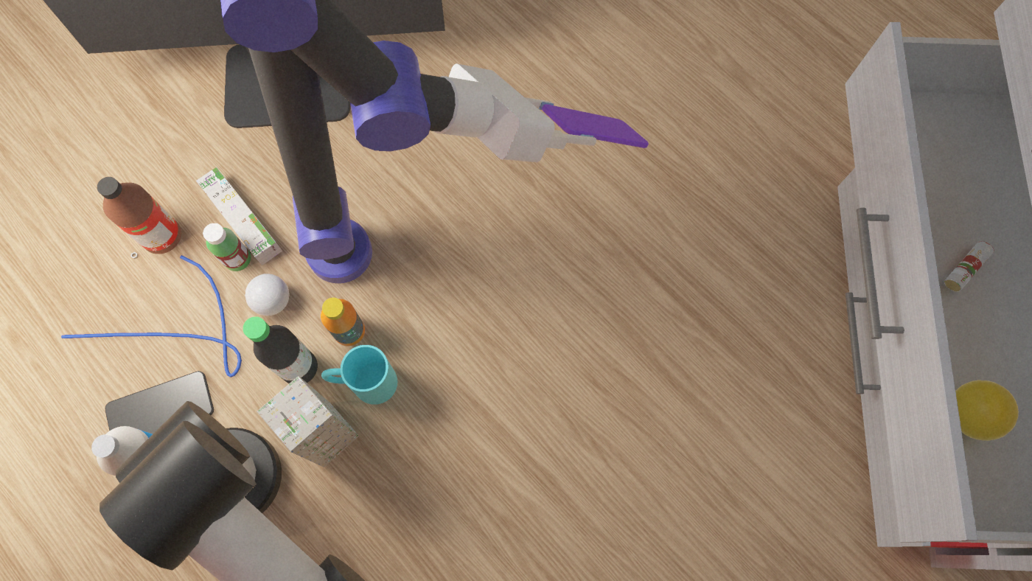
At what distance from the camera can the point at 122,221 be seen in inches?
46.26

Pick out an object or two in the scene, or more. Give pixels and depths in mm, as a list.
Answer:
- mug (365, 374): 1236 mm
- box (239, 216): 1280 mm

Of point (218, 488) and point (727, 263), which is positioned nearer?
point (218, 488)

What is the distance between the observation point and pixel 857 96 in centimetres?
100.5

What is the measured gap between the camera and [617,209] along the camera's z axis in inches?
52.59

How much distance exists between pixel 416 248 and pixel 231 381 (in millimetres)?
362

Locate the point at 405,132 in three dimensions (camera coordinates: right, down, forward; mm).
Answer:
(-120, -171, 846)

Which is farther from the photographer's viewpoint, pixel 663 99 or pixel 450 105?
pixel 663 99

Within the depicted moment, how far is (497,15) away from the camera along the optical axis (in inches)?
57.38

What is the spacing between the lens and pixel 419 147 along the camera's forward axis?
1.368 meters

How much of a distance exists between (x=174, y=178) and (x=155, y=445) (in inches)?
22.08

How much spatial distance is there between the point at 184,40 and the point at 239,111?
0.151 meters

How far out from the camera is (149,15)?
1199mm

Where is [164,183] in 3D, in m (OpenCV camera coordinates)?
(-0.601, -0.184, 1.341)

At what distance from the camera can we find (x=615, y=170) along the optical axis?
135.9 centimetres

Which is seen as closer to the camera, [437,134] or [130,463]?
[130,463]

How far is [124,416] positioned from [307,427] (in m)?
0.382

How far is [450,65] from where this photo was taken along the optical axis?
4.666 ft
